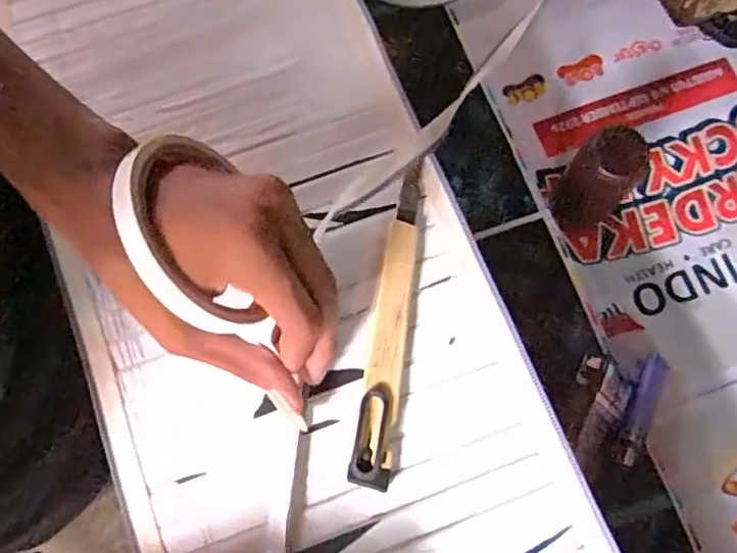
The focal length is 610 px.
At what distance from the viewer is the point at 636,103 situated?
496 millimetres

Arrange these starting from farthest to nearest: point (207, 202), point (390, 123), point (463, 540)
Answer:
1. point (390, 123)
2. point (463, 540)
3. point (207, 202)

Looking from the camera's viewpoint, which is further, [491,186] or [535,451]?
[491,186]

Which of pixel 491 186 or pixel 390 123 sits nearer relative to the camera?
pixel 390 123

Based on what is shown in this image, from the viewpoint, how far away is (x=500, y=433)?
29.5cm

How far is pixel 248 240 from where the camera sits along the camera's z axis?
237 millimetres

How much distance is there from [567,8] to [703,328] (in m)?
0.284

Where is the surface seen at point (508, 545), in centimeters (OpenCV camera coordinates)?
(6.5, 12.4, 28.2)

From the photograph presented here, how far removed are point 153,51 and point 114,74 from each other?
2.6 cm

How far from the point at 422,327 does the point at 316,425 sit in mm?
71

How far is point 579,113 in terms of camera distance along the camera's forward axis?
0.493m

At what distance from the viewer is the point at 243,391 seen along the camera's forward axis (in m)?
0.300

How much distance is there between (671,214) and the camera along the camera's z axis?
1.549ft

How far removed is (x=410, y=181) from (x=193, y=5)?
171 mm

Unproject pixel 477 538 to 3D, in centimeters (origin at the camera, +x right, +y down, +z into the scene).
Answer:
(5.0, 12.1, 28.2)

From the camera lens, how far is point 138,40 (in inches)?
14.03

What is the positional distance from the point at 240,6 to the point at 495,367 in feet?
0.828

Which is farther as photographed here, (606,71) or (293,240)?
(606,71)

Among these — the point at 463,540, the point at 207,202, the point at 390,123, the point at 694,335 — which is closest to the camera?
the point at 207,202

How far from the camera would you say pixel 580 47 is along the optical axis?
0.512 m

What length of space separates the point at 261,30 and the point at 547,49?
0.882 ft

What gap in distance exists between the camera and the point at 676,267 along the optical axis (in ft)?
1.519

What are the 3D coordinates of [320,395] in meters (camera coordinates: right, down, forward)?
(-0.024, 0.059, 0.301)
